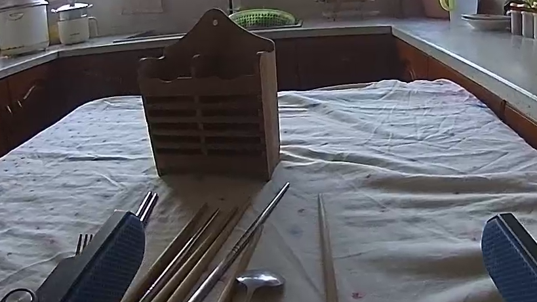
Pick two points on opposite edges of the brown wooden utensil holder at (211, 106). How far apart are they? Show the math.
True size ≈ 19.2 cm
Opposite edges: (204, 12), (212, 175)
Size in the image = √((212 - 204)² + (175 - 12)²) = 163 px
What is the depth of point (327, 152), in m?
0.494
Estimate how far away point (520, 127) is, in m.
0.542
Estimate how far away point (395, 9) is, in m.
1.850
